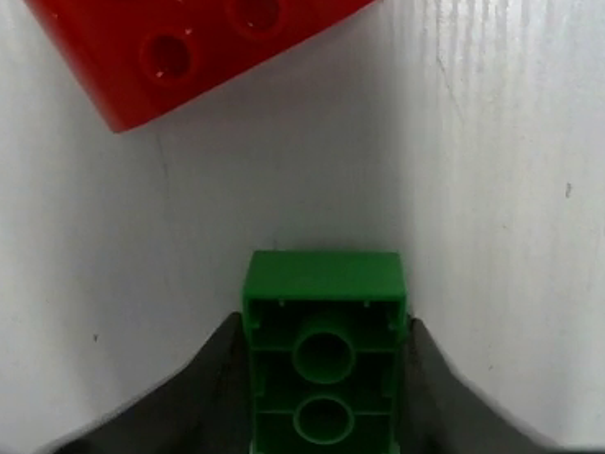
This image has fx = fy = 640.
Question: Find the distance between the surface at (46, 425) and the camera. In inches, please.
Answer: 6.6 inches

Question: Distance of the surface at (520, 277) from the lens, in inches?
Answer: 5.7 inches

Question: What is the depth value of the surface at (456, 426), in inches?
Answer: 3.2 inches

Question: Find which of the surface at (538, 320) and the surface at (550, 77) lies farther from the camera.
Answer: the surface at (538, 320)

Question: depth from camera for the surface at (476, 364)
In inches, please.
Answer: 6.1 inches

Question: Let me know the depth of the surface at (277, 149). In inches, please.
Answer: 5.3 inches

